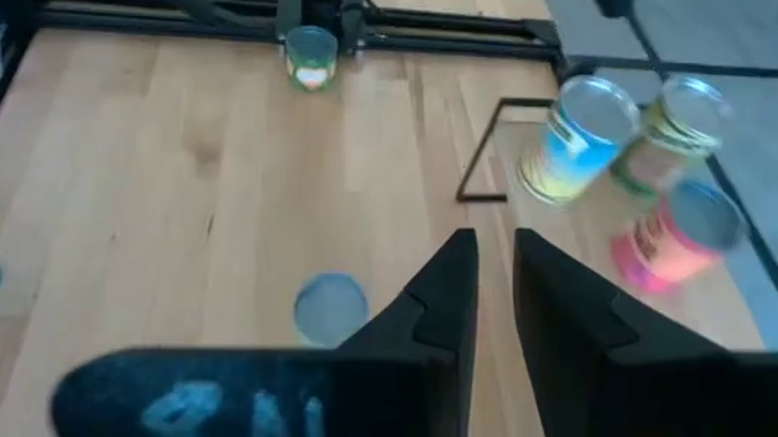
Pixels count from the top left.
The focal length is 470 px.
Find the depth of the can at 593,122. Give it in cm. Roughly is fine.
Answer: 36 centimetres
I need the width of the can at 593,122. Give it in cm. Roughly is fine.
Answer: 6 centimetres
Let me know the length of the can at 593,122. Give it in cm. Roughly is fine.
Answer: 11 centimetres
